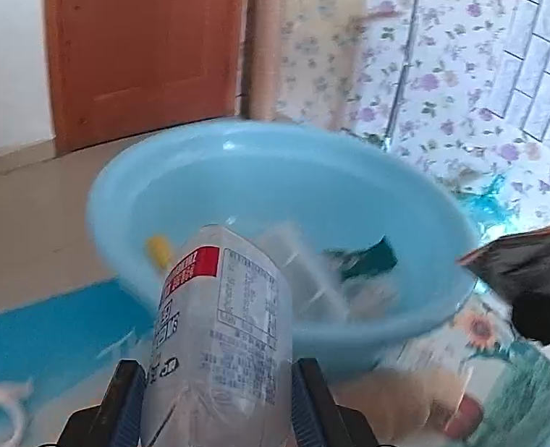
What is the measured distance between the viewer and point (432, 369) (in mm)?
260

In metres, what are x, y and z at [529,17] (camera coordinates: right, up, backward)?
(0.765, 0.610, -1.057)

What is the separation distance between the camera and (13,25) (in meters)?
1.19

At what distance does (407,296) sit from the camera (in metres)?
0.27

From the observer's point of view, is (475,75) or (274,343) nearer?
(274,343)

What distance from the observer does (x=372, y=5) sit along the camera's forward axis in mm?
1446

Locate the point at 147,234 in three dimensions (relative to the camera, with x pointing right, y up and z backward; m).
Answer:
(-0.089, -0.007, -0.303)

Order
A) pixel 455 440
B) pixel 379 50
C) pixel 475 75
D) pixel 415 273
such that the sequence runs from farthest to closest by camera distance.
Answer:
pixel 379 50 > pixel 475 75 > pixel 415 273 > pixel 455 440

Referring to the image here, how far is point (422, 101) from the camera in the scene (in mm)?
1438

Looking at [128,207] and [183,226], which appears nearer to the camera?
[128,207]

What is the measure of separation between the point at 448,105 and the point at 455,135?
0.10m

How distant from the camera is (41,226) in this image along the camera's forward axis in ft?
3.94

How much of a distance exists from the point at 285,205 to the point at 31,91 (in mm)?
1374

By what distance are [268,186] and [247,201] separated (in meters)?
0.02

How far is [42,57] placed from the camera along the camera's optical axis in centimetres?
132.4

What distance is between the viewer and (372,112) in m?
1.61

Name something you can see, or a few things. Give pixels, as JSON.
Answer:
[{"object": "clear plastic bottle", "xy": [220, 353]}]

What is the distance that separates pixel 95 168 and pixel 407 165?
139.3 centimetres
